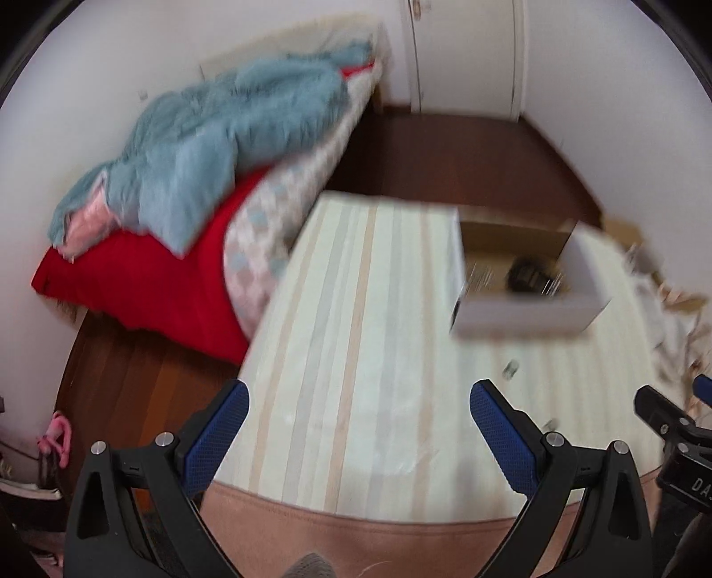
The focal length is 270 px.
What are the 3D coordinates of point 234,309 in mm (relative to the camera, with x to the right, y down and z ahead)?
(-215, 14, 439)

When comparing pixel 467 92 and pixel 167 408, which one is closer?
pixel 167 408

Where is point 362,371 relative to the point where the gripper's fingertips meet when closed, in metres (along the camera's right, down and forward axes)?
(0.005, 0.041, 0.159)

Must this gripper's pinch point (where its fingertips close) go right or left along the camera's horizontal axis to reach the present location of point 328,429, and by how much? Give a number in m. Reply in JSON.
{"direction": "left", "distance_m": 0.031}

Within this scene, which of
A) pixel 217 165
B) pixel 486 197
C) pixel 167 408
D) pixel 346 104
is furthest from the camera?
pixel 486 197

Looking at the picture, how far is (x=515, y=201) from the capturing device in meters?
1.07

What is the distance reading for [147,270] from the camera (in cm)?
43.8

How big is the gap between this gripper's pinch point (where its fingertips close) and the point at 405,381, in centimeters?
16.2

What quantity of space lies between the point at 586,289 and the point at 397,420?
27.5 centimetres

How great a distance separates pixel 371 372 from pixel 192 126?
3.827 ft

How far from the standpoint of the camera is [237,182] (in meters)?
0.46

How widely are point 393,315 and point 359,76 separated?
1483mm

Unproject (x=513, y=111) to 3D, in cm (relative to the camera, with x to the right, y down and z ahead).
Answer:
(132.5, -161.7, 161.5)

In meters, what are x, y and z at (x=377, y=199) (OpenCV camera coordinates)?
(0.087, -0.459, 1.162)

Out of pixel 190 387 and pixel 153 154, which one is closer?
pixel 153 154

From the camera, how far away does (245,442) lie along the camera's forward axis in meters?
0.26

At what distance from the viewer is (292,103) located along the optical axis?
25.32 inches

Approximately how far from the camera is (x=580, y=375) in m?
0.23

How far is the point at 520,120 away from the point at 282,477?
2.71 metres

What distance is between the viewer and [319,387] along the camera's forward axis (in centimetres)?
28.6

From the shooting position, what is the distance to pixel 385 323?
318 mm

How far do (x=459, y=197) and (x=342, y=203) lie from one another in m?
0.87

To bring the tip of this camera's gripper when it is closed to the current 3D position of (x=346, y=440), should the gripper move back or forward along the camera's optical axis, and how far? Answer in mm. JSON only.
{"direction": "forward", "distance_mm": 119}

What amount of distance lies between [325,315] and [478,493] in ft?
0.89

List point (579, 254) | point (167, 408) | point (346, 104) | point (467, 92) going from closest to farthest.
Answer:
point (579, 254)
point (167, 408)
point (346, 104)
point (467, 92)

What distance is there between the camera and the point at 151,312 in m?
0.55
